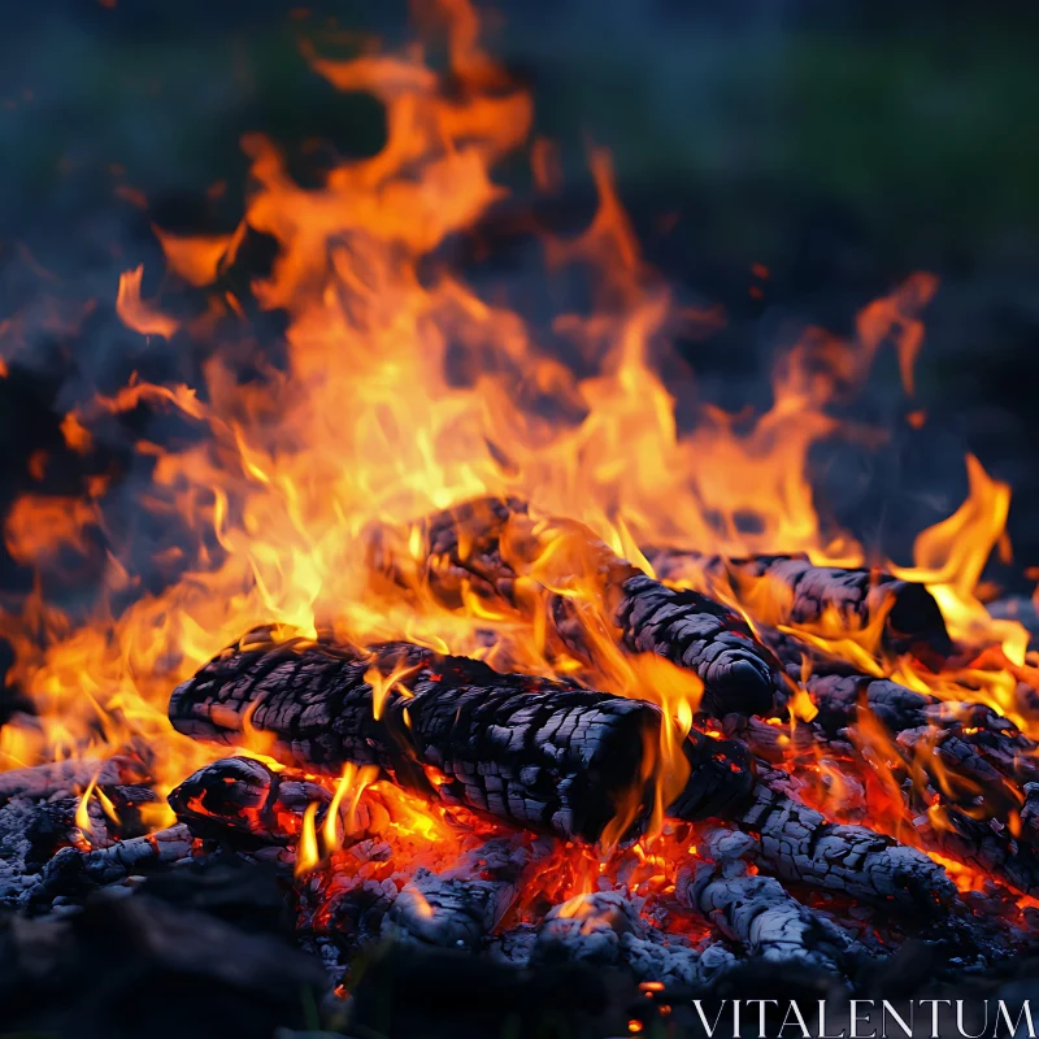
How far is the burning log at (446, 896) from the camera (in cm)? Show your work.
Edge pixels: (382, 935), (527, 850)
Physical size ≈ 39.8 cm
Size in the image = √((527 - 382)² + (935 - 850)²) = 168 px
Focal length ≈ 980 px
Distance from the camera = focal length · physical size / size in the image = 980 · 39.8 / 168 = 232.2 cm
